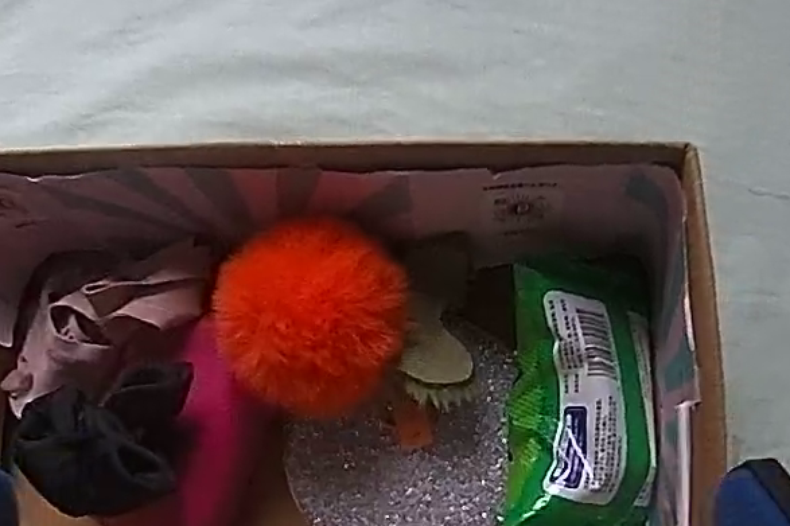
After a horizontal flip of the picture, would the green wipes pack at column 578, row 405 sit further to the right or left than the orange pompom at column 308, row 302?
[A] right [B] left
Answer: [B]
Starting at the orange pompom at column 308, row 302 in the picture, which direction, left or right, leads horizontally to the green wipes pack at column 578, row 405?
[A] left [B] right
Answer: [B]
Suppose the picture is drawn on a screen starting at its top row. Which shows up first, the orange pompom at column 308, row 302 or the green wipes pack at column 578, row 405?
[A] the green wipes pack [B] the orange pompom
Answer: [B]
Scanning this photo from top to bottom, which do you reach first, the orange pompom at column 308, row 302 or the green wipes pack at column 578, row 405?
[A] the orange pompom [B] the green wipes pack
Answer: [A]
